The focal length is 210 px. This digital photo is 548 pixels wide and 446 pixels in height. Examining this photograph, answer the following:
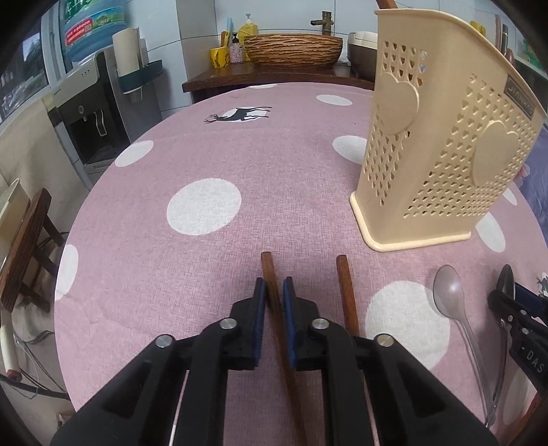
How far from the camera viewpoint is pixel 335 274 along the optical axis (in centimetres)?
13.5

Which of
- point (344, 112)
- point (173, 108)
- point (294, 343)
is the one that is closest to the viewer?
point (294, 343)

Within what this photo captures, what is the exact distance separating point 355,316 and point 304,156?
16.9 centimetres

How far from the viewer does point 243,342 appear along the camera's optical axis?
71 millimetres

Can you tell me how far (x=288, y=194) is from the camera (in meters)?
0.181

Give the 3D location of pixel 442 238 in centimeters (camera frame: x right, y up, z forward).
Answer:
(14.6, -0.7, 14.0)

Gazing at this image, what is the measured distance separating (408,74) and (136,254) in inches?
8.62

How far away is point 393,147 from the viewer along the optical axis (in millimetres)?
99

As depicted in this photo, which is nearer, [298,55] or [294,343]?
[294,343]

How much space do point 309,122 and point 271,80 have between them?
17.36 inches

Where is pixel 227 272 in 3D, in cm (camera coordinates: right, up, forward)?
(-3.2, -2.8, 13.8)

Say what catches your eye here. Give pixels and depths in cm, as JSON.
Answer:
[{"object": "beige perforated plastic holder", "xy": [442, 144], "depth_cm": 6.9}, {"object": "pink polka-dot tablecloth", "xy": [240, 165], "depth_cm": 21.1}, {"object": "pink dotted tablecloth", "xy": [206, 274], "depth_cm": 13.7}]

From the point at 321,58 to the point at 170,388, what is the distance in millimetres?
826

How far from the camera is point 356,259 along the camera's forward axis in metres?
0.141

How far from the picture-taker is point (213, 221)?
166 mm

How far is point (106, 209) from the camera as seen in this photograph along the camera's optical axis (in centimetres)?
18.3

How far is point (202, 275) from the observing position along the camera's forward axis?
137 mm

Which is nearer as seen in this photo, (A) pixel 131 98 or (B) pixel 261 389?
(B) pixel 261 389
